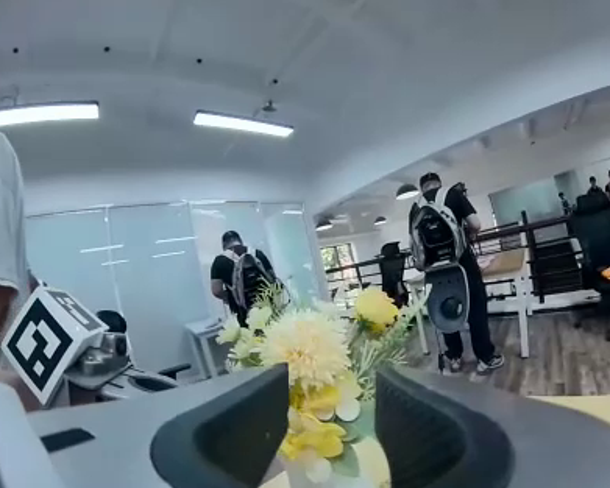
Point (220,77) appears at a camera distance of 2.83 m.
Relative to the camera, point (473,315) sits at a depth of 1.49 m.
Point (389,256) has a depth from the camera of 2.96 m.
